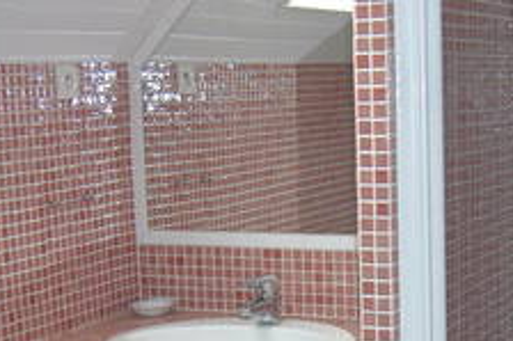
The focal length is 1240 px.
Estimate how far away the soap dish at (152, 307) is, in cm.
293.0
